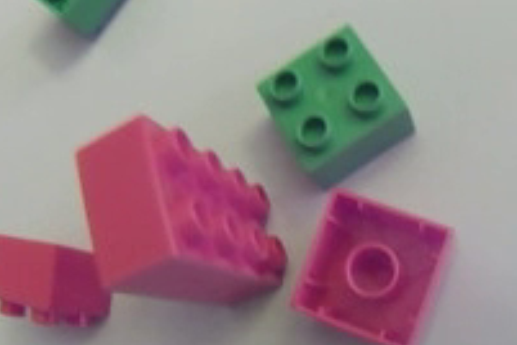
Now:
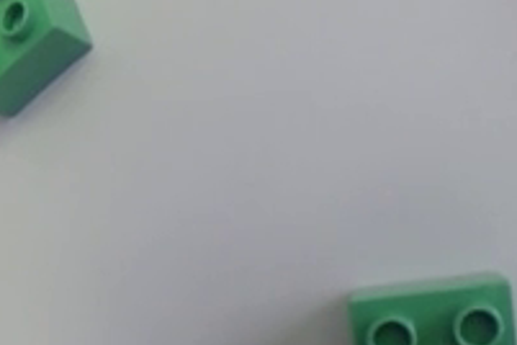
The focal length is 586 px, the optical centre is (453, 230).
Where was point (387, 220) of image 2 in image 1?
out of view
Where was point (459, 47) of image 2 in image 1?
out of view
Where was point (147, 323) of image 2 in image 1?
out of view
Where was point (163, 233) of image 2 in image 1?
[504, 288]
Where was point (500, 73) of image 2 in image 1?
out of view
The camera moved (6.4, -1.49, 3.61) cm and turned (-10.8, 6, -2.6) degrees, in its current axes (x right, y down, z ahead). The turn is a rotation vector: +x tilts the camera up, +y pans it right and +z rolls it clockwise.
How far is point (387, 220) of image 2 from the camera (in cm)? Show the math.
In image 1: out of view, so can't triangulate
Depth ≈ 12.6 cm
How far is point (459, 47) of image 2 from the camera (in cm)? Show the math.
In image 1: out of view, so can't triangulate
Depth ≈ 12.6 cm
